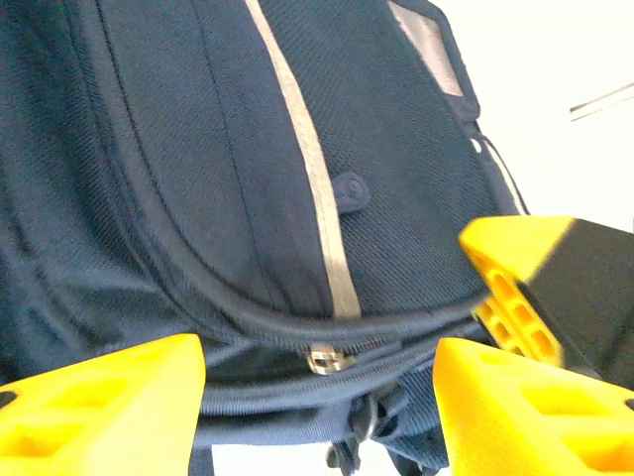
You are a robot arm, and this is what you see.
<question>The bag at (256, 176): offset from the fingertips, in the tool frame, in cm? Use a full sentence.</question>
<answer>In the end effector's own frame, reaching the bag at (256, 176) takes a move of 2.2 centimetres to the left, 2.7 centimetres up and 5.3 centimetres forward.</answer>
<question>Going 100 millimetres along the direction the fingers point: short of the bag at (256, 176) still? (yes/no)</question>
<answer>no</answer>
